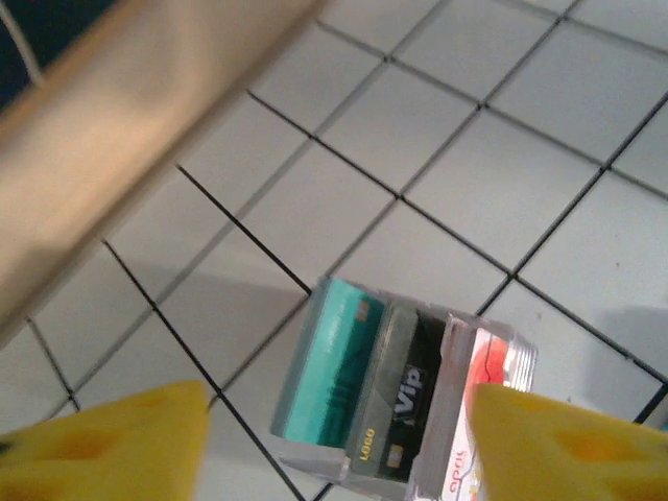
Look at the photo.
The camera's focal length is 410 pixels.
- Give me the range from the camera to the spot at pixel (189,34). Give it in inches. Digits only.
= 14.7
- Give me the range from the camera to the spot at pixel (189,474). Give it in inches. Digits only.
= 3.1
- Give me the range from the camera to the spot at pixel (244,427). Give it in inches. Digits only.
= 11.4
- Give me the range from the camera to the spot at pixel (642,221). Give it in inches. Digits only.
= 10.3
